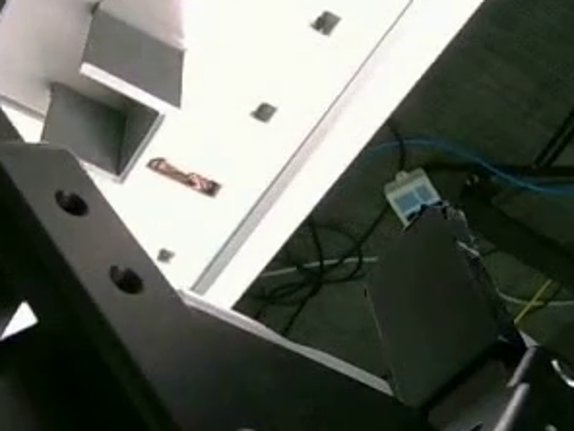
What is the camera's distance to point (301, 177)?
0.305 meters

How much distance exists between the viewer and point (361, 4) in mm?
266

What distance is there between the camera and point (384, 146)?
1.268m

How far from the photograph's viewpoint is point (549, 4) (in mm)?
1154

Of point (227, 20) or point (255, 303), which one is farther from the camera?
point (255, 303)

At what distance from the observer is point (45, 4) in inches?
9.69

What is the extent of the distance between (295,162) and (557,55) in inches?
39.59

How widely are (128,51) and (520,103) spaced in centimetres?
109.5

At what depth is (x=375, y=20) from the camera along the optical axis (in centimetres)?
27.0

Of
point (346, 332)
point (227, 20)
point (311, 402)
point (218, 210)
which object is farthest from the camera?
point (346, 332)

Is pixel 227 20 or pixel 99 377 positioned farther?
pixel 227 20

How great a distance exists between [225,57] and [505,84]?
102.5cm

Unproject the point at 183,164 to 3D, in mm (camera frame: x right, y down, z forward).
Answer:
(-41, -20, 298)

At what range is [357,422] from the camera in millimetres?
96

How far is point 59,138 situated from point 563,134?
114.5cm

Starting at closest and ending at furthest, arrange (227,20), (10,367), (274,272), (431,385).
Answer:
(10,367) < (431,385) < (227,20) < (274,272)

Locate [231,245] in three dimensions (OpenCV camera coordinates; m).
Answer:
(-0.024, 0.013, 0.326)

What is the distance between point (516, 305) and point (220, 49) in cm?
133.1

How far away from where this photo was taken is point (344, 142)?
0.974ft

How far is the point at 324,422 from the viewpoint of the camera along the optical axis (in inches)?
3.61

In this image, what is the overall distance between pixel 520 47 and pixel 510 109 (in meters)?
0.103

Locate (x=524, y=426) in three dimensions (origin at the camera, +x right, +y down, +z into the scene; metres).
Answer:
(0.030, 0.027, 0.103)
